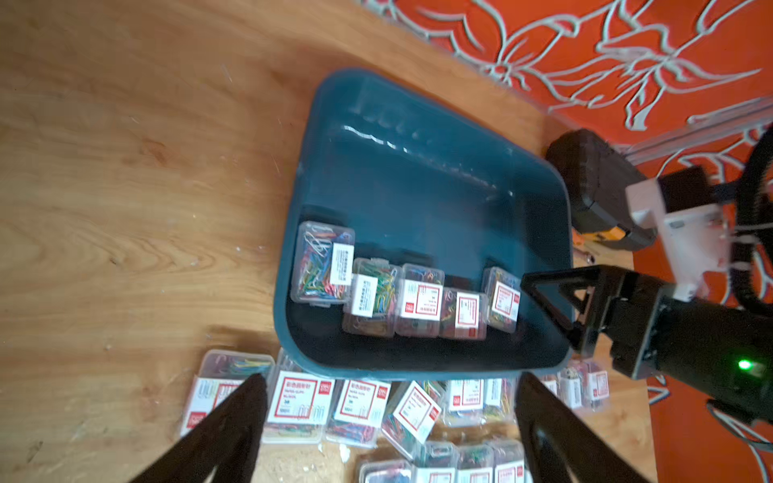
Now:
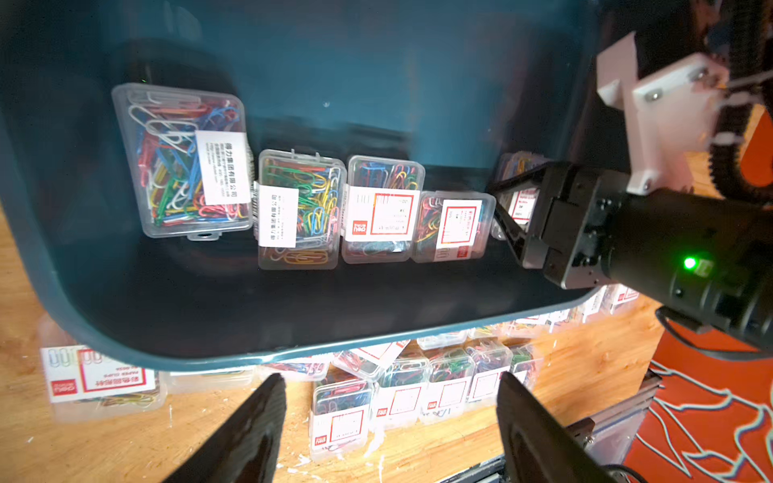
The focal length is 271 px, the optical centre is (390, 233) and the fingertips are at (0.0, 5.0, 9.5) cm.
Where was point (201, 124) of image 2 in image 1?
[334, 241]
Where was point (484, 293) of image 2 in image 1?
[491, 364]
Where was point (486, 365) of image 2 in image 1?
[503, 458]
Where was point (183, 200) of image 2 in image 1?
[317, 281]
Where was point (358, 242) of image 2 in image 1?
[408, 318]
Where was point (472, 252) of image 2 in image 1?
[478, 333]
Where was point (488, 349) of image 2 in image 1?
[501, 442]
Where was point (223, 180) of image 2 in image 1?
[340, 270]
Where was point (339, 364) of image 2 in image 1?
[385, 434]
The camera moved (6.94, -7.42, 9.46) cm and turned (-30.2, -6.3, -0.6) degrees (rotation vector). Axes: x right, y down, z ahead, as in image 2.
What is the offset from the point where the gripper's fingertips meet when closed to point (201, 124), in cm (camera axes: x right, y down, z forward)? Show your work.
Same point in image 1: (334, 241)
Lens distortion: small
With the camera's turn undone = (334, 241) rotated by (30.2, 6.3, 0.6) degrees = (360, 86)
Disparity in x = 360 - 201 = 159 px
Pixels from centre = 360 - 390 = -30 px
Depth = (focal length · move right - pixels from centre · move ahead) / disparity = (271 · 6.94 - (-30) · 9.46) / 159 = (1880.74 - (-283.8)) / 159 = 2164.54 / 159 = 13.6 cm
Right of the camera ≈ -9.5 cm
Down from the camera ≈ -5.2 cm
From the fingertips = (right, down, depth) - fingertips = (-9.5, -5.2, 13.6) - (0.0, 5.0, 9.5) = (-9.5, -10.2, 4.1) cm
Would the fingertips close on that exact spot? no
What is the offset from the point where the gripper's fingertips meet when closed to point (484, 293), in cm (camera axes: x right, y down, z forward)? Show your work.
Same point in image 1: (491, 364)
Lens distortion: small, but non-square pixels can throw off triangulation
Depth by eye ≈ 21.0 cm
Right of the camera ≈ 7.3 cm
Down from the camera ≈ 4.3 cm
From the fingertips = (right, down, depth) - fingertips = (7.3, 4.3, 21.0) - (0.0, 5.0, 9.5) = (7.3, -0.7, 11.5) cm
Would the fingertips close on that exact spot? no
